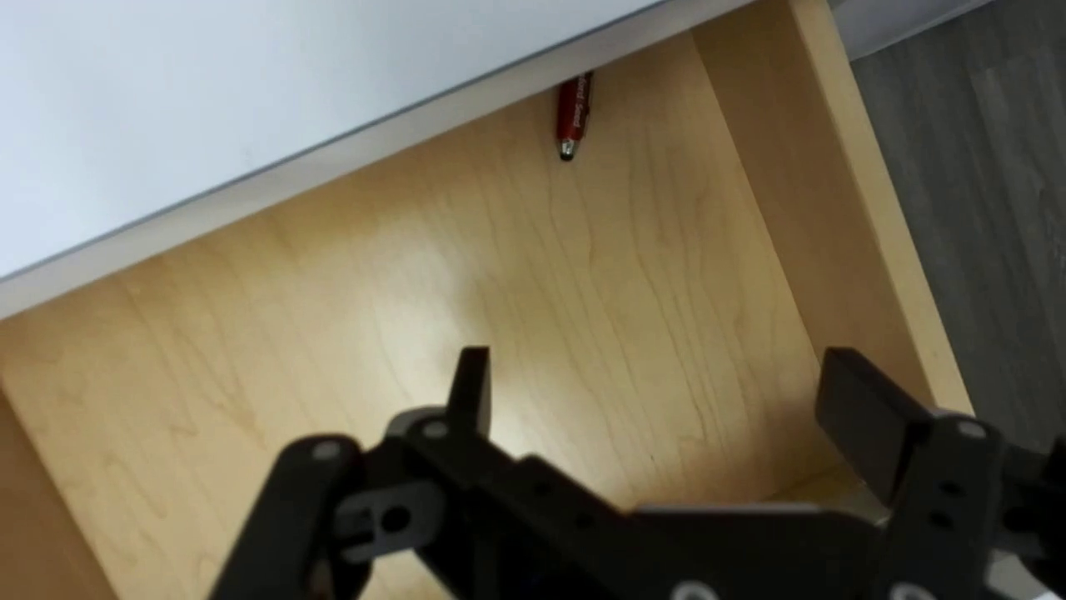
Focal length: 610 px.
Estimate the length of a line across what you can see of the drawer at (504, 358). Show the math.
Physical span ≈ 37.4 cm
Endpoints: (85, 536), (894, 194)
Span in pixels = √((894 − 85)² + (536 − 194)²) = 878 px
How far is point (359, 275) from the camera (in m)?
0.281
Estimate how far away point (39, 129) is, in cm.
12.3
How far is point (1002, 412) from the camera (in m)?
1.065
